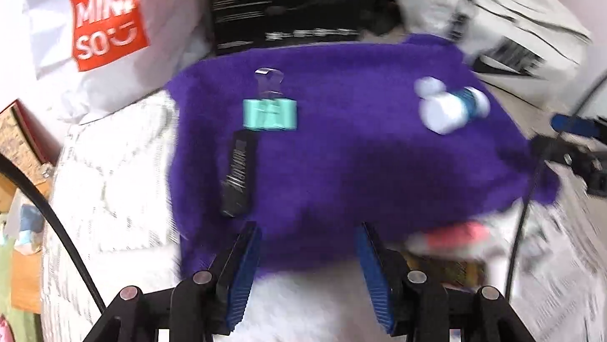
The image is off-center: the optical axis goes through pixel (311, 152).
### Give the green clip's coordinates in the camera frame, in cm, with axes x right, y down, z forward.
[-4.1, -4.3, 22.6]

